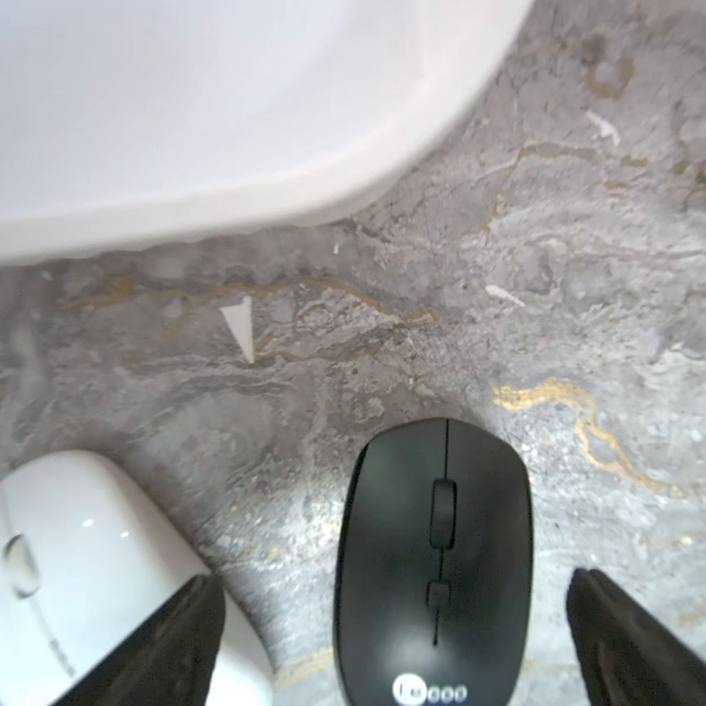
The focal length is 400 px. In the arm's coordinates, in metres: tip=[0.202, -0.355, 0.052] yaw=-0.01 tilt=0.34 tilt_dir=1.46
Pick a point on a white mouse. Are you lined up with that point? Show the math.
White mouse: at (73, 562)
Going straight down, the gripper lands at: (393, 542)
Gap right in the image: about -0.093 m
Gap up in the image: about -0.007 m
Image right, in the arm's axes = (cos(yaw), sin(yaw)) = (cos(-0.01), sin(-0.01)) = (1.000, -0.010)
Image up, in the arm's axes = (-sin(yaw), cos(yaw)) = (0.010, 1.000)
Move = gap right * image right + gap up * image up = -0.093 * (1.000, -0.010) + (-0.007) * (0.010, 1.000) = (-0.093, -0.006) m
Target = tip + move = (0.202, -0.355) + (-0.093, -0.006) = (0.109, -0.361) m
Distance to move = sqrt((-0.093)^2 + (-0.006)^2) = 0.093 m
Lined up (within 0.02 m)? 0.093 >= 0.02, so no
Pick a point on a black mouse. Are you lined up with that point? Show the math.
Black mouse: at (435, 549)
Going straight down, the gripper lands at: (393, 542)
Gap right in the image: about 0.011 m
Gap up in the image: about -0.003 m
Image right, in the arm's axes = (cos(yaw), sin(yaw)) = (cos(-0.01), sin(-0.01)) = (1.000, -0.010)
Image up, in the arm's axes = (-sin(yaw), cos(yaw)) = (0.010, 1.000)
Move = gap right * image right + gap up * image up = 0.011 * (1.000, -0.010) + (-0.003) * (0.010, 1.000) = (0.011, -0.003) m
Target = tip + move = (0.202, -0.355) + (0.011, -0.003) = (0.213, -0.358) m
Distance to move = sqrt(0.011^2 + (-0.003)^2) = 0.011 m
Lined up (within 0.02 m)? 0.011 < 0.02, so yes
